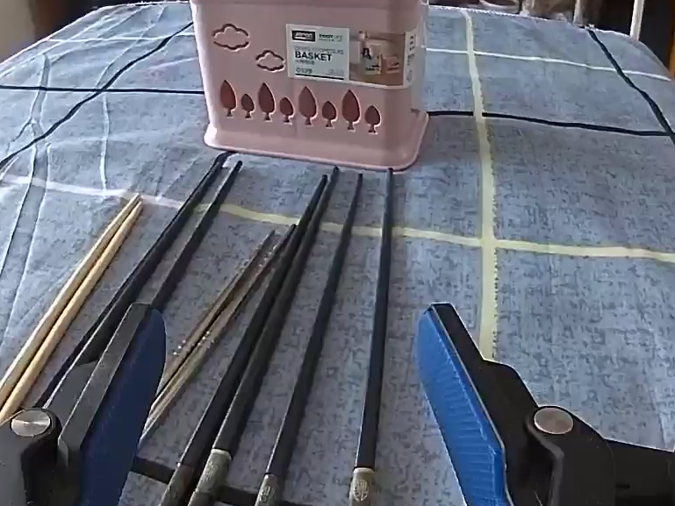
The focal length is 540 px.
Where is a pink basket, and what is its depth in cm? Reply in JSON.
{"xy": [307, 21], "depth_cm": 30.3}
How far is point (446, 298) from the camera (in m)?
0.23
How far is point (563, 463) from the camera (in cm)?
6.3
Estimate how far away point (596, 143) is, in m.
0.34
